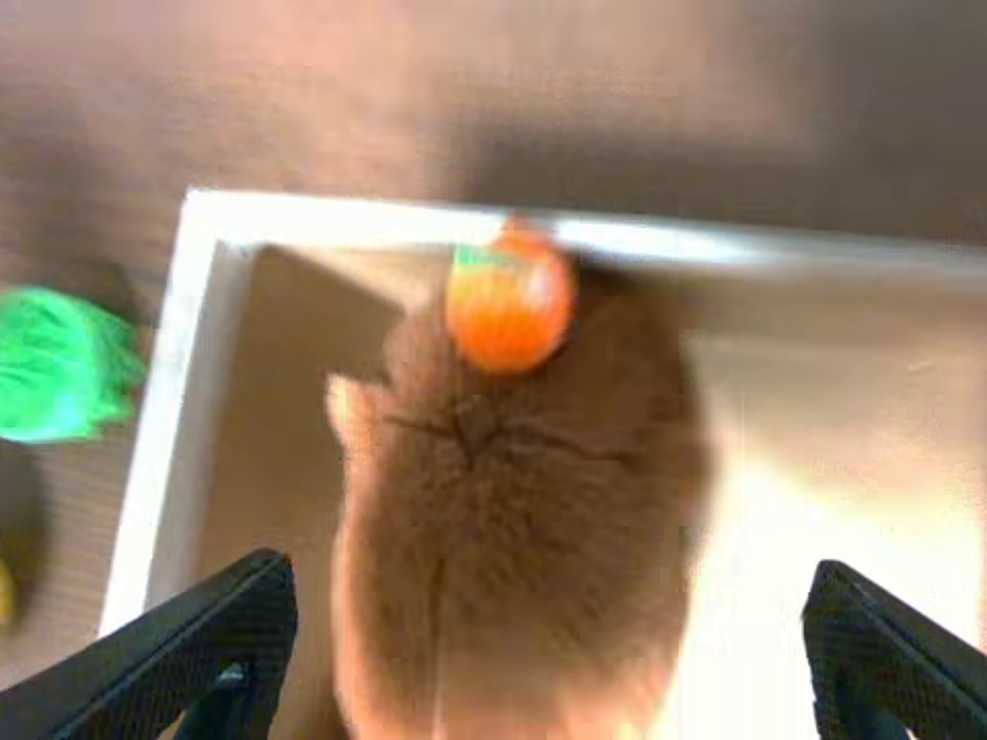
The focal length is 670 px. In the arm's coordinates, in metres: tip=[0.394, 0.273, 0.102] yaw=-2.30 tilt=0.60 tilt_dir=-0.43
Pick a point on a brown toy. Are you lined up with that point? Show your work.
Brown toy: pixel (506, 535)
Going straight down, the gripper lands at: (556, 594)
Offset right in the picture ~ -0.008 m
Offset up in the picture ~ 0.009 m
Picture right, in the arm's axes = (cos(yaw), sin(yaw)) = (cos(-2.30), sin(-2.30)) = (-0.666, -0.746)
Picture up, in the arm's axes = (-sin(yaw), cos(yaw)) = (0.746, -0.666)
Move = offset right * picture right + offset up * picture up = -0.008 * (-0.666, -0.746) + 0.009 * (0.746, -0.666) = (0.012, 0.000) m
Goal = tip + move = (0.394, 0.273) + (0.012, 0.000) = (0.406, 0.273) m
Distance to move = sqrt(0.012**2 + 0.000**2) = 0.012 m
Lined up (within 0.02 m)? 0.012 < 0.02, so yes
